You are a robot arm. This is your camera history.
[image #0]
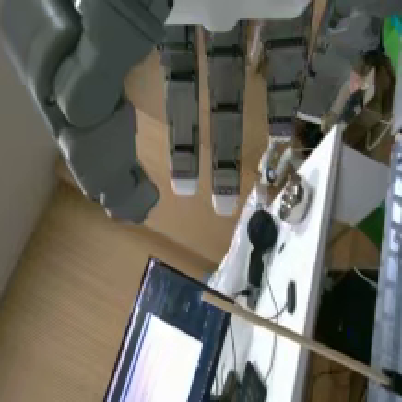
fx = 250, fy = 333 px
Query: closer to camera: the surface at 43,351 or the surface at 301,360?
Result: surface at 301,360
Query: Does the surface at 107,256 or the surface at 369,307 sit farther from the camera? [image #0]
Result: surface at 107,256
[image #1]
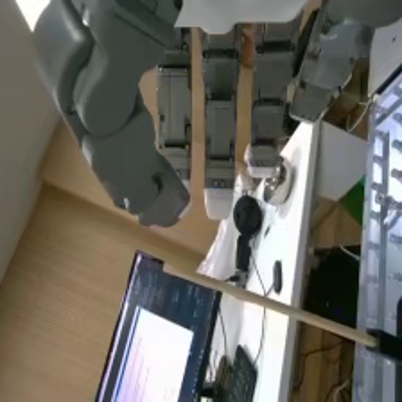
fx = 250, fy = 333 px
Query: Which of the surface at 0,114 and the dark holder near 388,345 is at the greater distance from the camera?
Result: surface at 0,114
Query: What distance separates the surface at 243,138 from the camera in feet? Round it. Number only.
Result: 10
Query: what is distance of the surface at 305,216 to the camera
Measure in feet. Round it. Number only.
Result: 2
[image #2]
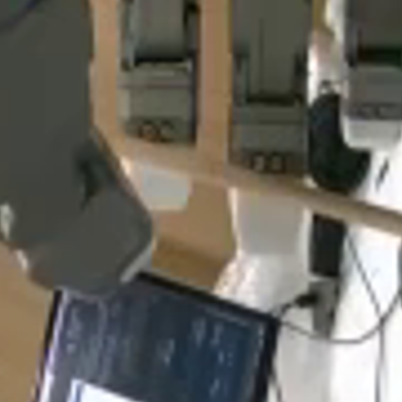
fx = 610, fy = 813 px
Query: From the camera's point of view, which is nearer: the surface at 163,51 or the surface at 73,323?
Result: surface at 163,51
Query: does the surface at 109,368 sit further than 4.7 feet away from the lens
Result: No.
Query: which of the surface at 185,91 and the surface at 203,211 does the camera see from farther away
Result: surface at 203,211
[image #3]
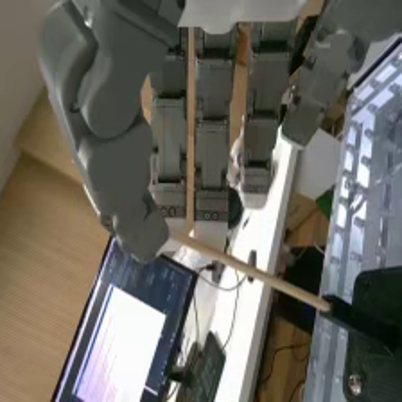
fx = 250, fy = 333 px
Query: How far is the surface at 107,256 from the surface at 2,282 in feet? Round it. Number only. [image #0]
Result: 3
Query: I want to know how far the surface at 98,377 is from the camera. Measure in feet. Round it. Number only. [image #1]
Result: 7
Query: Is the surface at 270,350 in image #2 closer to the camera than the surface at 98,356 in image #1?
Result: Yes.
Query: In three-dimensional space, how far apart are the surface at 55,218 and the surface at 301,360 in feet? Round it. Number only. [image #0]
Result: 9
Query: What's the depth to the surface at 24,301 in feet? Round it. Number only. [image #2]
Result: 9
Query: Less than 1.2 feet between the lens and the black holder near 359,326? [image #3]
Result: Yes.
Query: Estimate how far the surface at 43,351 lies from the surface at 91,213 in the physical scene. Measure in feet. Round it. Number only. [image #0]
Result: 3
